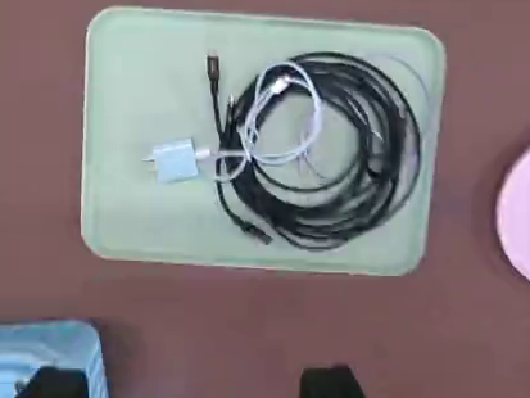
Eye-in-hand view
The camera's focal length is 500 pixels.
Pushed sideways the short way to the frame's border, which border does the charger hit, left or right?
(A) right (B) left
B
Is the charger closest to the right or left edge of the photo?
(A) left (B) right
A
